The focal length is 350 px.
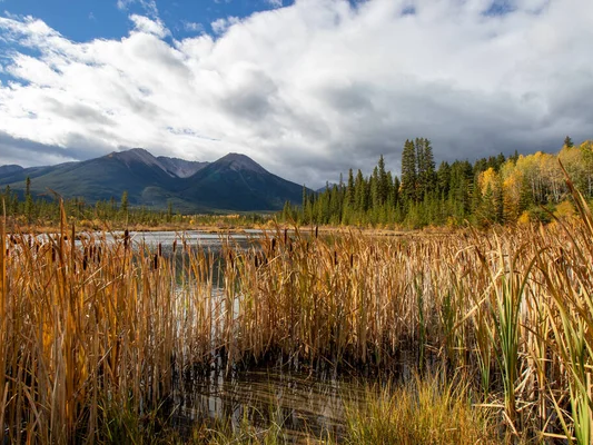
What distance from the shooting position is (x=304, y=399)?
13.7 ft

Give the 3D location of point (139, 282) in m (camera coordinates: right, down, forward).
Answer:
(-1.81, 0.69, 3.96)

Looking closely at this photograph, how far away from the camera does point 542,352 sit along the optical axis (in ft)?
10.1

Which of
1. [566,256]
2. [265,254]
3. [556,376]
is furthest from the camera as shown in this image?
[265,254]

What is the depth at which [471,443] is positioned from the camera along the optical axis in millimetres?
2658

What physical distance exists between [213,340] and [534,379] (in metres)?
3.99

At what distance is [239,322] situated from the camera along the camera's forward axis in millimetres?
5201

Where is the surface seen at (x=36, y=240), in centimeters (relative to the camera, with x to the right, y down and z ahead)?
(-266, 19, 347)

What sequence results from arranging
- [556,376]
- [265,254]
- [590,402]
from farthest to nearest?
[265,254] → [556,376] → [590,402]

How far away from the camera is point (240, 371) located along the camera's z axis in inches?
197

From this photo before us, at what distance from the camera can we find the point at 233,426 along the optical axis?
3348 millimetres

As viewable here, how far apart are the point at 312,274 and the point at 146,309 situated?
2262 millimetres

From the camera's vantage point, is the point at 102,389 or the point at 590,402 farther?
the point at 102,389

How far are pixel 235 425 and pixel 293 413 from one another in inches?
26.1

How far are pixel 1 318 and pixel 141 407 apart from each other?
200 centimetres

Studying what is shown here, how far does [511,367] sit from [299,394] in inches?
94.4

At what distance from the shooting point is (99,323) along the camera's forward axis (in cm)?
329

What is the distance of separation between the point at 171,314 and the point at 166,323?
0.17 metres

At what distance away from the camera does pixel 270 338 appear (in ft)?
17.5

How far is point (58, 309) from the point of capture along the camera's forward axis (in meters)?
2.43

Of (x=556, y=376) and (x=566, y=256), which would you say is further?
(x=556, y=376)

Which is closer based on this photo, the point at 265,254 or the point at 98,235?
the point at 98,235

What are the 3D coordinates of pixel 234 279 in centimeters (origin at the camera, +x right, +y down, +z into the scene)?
(-93, 86, 513)
